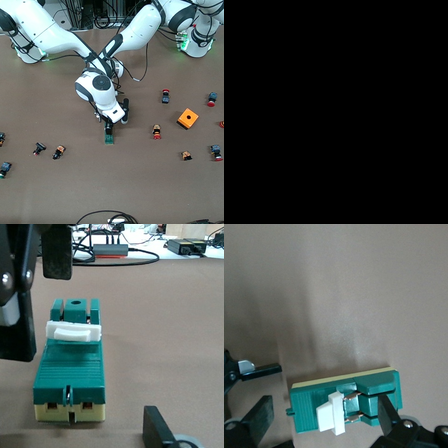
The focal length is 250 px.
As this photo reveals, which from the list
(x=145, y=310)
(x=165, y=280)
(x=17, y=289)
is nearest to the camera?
(x=17, y=289)

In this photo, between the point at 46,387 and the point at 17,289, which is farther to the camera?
the point at 46,387

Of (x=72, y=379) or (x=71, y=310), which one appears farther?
(x=71, y=310)

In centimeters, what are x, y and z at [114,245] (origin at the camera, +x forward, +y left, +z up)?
(63.6, -0.6, 23.5)

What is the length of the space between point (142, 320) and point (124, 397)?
0.446ft

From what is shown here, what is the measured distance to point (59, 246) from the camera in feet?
0.59

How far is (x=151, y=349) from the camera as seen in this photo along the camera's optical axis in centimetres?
23.8

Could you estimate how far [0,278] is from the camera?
0.08 m

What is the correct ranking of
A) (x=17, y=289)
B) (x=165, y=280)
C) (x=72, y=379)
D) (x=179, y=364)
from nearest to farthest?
(x=17, y=289) → (x=72, y=379) → (x=179, y=364) → (x=165, y=280)

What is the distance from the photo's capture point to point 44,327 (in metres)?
0.27

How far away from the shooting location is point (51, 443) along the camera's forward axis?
0.14 metres

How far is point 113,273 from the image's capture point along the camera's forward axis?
0.49 meters

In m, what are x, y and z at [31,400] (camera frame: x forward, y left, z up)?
(0.170, 0.057, -0.046)

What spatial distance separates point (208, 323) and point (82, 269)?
0.31m

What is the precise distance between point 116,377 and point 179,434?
0.214ft

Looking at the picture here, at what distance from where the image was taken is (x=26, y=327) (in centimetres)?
12.0

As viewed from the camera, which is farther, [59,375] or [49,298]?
[49,298]

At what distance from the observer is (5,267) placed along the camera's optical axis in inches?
3.32

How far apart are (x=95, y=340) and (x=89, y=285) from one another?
0.26 m

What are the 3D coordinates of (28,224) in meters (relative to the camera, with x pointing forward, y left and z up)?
(0.098, 0.035, 0.046)

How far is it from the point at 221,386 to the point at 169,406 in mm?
50

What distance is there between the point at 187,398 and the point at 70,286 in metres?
0.29

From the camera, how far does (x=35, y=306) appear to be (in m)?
0.32
